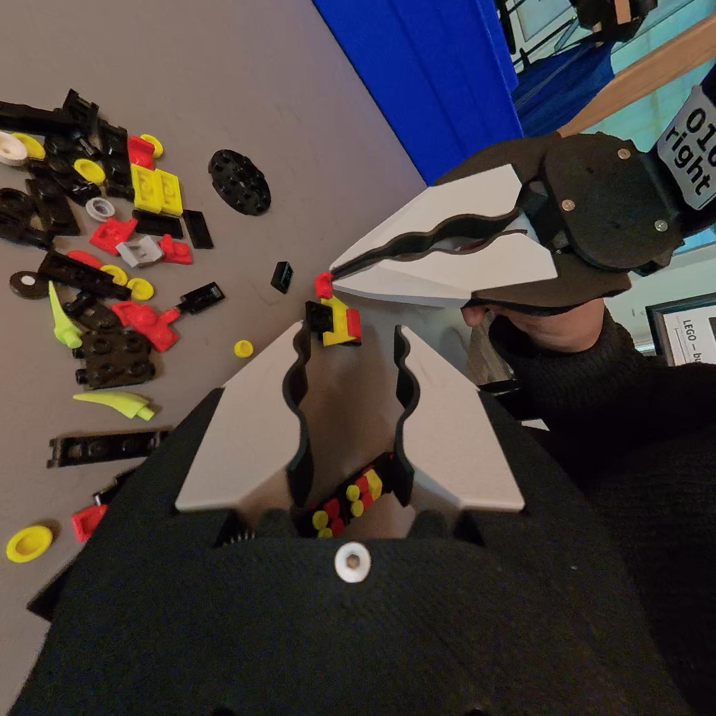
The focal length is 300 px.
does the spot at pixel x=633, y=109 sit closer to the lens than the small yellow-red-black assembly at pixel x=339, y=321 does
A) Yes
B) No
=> B)
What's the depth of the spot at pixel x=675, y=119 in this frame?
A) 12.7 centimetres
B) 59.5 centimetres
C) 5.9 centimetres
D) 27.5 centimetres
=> A)
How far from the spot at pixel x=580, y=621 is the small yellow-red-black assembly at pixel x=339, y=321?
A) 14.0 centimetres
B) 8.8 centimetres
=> A)
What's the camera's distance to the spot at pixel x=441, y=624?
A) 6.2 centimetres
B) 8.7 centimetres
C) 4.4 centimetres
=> C)
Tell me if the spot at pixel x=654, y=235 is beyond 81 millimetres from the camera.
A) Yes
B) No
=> A)
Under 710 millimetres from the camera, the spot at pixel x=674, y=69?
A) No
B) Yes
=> A)
